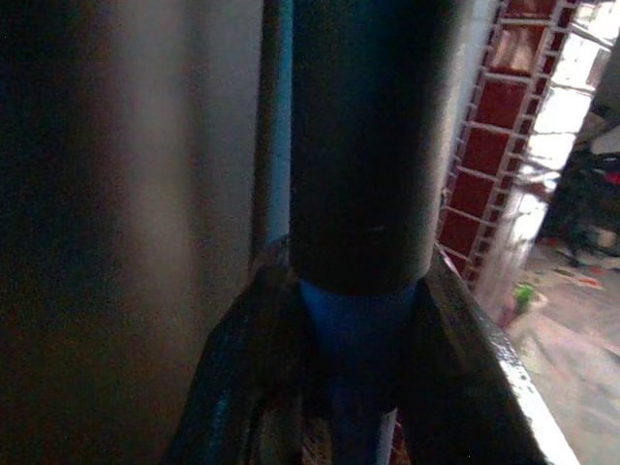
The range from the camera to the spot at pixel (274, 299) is 0.06m.
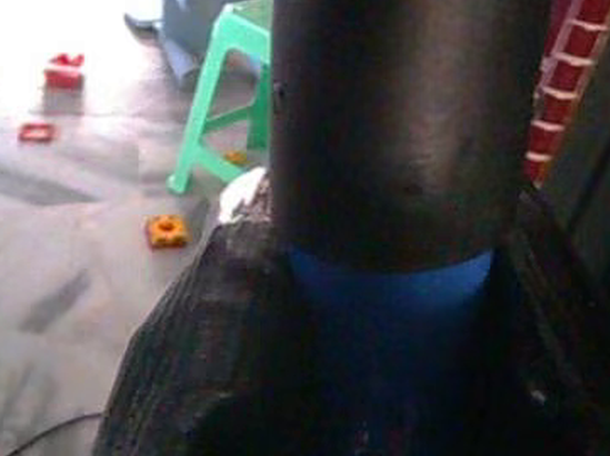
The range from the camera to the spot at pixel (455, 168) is 0.06m.
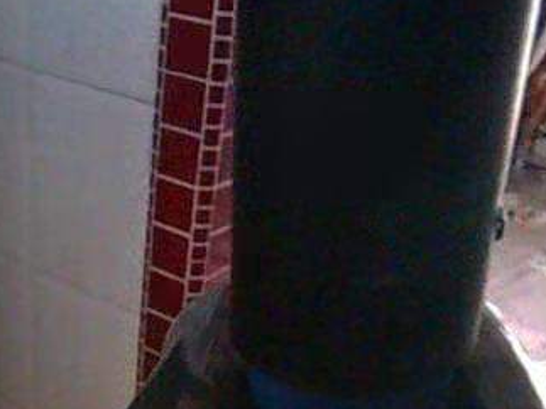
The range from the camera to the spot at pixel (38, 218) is 0.79m.
